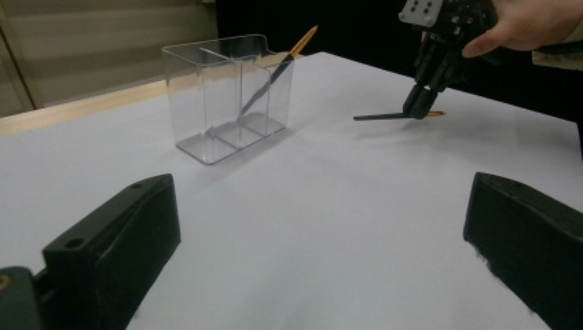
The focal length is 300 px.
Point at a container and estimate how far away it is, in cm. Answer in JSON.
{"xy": [206, 103], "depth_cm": 26.1}
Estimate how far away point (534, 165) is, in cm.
36.2
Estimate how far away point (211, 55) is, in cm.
28.4
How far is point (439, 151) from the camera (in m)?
0.367
